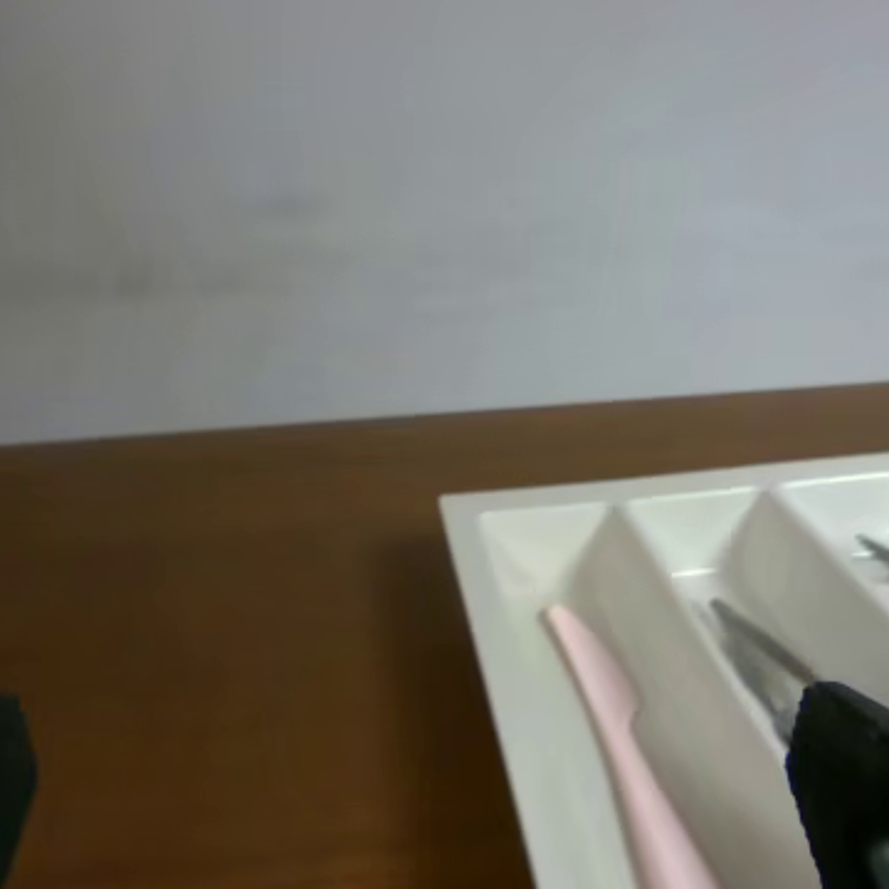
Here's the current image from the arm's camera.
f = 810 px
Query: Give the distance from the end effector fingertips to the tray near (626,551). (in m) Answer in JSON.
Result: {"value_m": 0.328}
